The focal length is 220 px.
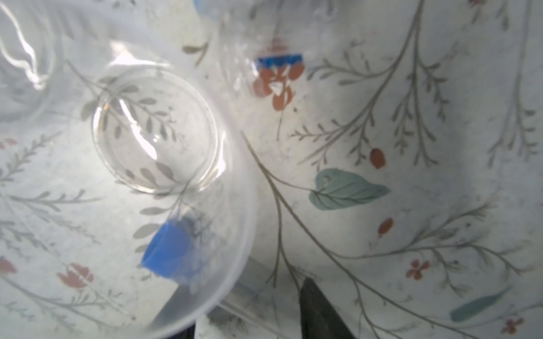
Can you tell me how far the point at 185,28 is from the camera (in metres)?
0.061

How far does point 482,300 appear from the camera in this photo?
0.133m

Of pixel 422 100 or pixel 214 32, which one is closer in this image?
pixel 214 32

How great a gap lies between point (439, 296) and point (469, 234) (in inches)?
1.41

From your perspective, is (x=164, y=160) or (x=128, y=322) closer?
(x=164, y=160)

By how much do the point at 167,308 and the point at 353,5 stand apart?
129 mm

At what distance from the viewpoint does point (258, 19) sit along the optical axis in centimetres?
6.5

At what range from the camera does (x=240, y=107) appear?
72 millimetres

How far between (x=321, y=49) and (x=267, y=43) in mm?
17

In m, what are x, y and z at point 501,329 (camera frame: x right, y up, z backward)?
(0.132, -0.087, -0.146)

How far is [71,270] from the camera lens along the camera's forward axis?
0.262 ft

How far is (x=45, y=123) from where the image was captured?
0.062 metres

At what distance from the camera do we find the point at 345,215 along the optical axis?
0.096 meters

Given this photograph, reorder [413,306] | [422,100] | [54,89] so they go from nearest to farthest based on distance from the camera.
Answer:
[54,89] < [422,100] < [413,306]

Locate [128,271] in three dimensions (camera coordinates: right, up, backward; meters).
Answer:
(-0.058, -0.039, -0.085)

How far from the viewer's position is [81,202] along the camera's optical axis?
0.072 m

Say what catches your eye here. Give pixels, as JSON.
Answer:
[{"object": "blue-capped test tube", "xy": [167, 252]}, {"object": "clear beaker", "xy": [155, 130]}]

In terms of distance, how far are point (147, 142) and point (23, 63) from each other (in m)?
0.038
